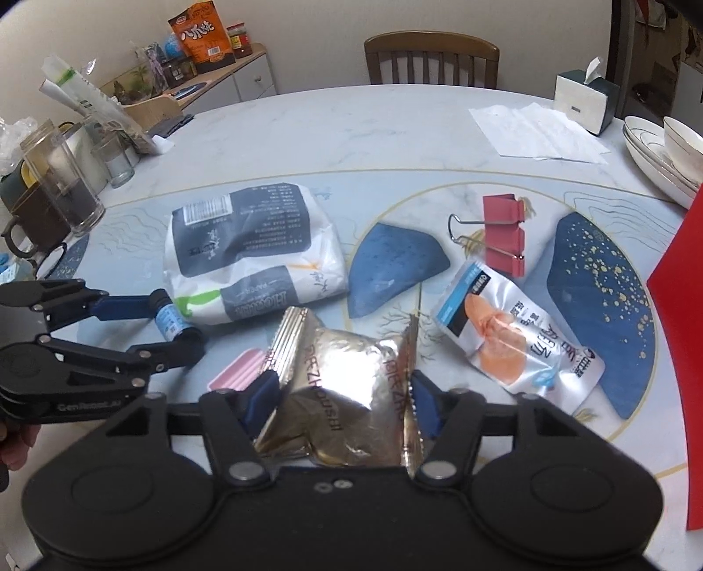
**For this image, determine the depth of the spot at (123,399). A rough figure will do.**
Its depth is about 13 centimetres.

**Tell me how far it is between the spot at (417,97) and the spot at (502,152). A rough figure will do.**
20 centimetres or so.

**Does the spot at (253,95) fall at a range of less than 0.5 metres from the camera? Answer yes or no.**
no

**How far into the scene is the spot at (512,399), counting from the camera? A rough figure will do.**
16 centimetres.

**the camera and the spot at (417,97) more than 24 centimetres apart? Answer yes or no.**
yes

